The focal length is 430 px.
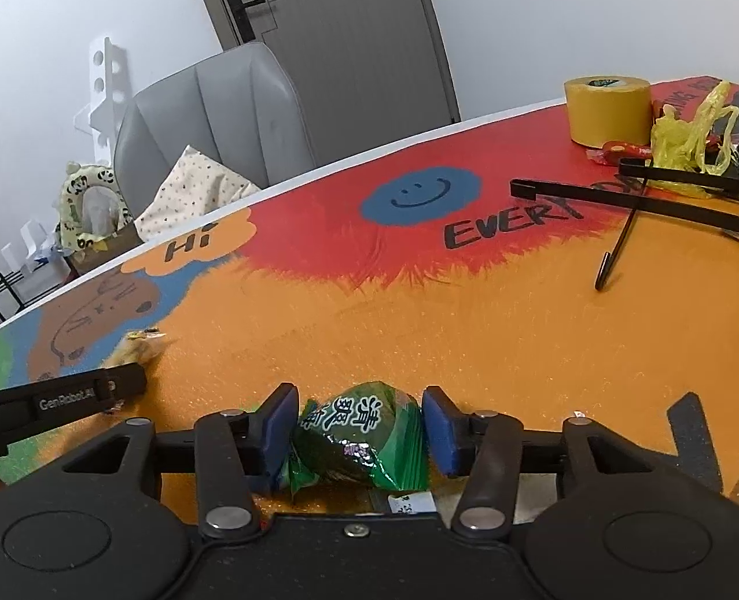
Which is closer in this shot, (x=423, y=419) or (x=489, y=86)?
(x=423, y=419)

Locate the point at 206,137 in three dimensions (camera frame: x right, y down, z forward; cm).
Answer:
(-37.4, -37.3, 89.5)

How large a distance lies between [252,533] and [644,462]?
7.2 cm

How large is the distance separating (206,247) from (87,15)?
1.732m

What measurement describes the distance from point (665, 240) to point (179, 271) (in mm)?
361

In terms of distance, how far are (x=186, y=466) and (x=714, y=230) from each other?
28.6 cm

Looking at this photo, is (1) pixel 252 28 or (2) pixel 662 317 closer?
(2) pixel 662 317

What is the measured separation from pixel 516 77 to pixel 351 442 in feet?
4.471

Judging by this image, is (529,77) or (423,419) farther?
(529,77)

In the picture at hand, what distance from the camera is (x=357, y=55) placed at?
160.2cm

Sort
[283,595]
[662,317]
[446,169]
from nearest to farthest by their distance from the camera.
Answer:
[283,595] → [662,317] → [446,169]

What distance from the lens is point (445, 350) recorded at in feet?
0.650

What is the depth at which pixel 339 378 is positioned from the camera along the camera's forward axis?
203 millimetres

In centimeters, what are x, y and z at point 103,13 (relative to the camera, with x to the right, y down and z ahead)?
(-108.2, -117.2, 122.5)

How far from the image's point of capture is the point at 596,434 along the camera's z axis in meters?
0.082

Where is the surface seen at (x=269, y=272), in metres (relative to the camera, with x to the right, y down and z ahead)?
(-0.070, -0.019, 0.298)

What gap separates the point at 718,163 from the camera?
214mm

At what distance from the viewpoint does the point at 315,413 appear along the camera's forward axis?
130mm

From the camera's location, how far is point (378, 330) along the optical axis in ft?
0.729

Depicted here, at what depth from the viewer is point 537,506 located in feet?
0.392

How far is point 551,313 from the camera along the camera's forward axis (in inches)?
7.69

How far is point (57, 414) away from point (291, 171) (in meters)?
0.789

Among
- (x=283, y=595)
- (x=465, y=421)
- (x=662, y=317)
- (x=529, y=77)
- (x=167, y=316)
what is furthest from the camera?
(x=529, y=77)
